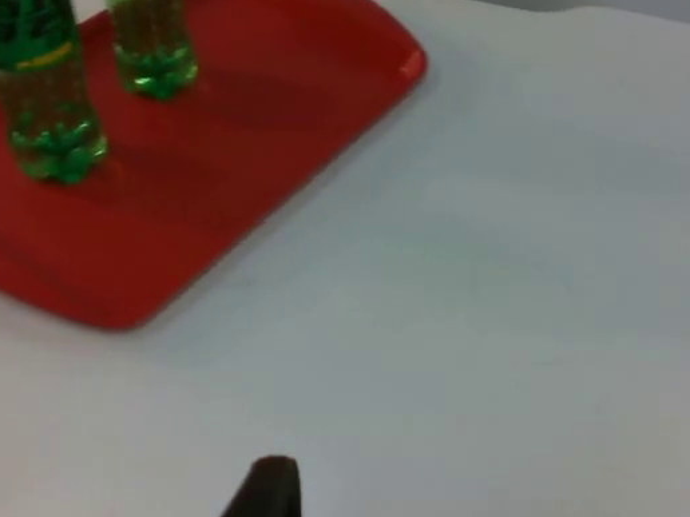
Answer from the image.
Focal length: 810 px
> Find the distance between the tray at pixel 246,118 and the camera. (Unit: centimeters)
61.6 cm
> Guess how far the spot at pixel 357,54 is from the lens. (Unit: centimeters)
67.3 cm
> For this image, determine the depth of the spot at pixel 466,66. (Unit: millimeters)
670 mm
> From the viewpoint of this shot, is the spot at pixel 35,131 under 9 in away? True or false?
false
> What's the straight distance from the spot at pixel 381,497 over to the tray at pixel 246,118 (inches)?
12.5 in
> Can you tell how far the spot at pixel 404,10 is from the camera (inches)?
28.5 in
